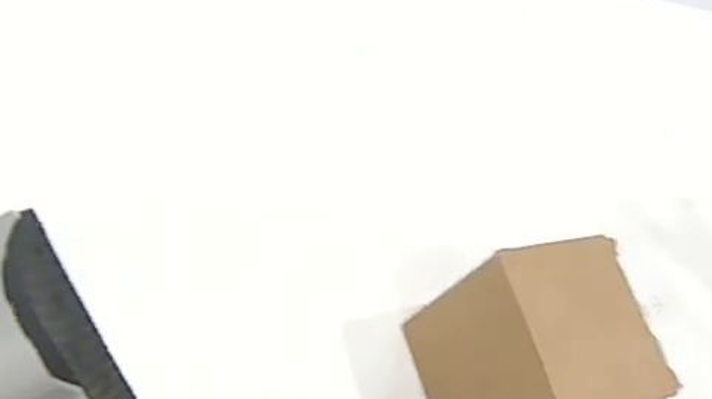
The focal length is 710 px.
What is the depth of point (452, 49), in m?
0.497
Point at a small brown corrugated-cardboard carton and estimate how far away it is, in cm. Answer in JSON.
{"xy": [536, 349], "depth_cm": 29.6}
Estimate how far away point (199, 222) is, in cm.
32.5
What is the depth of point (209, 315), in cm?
30.6
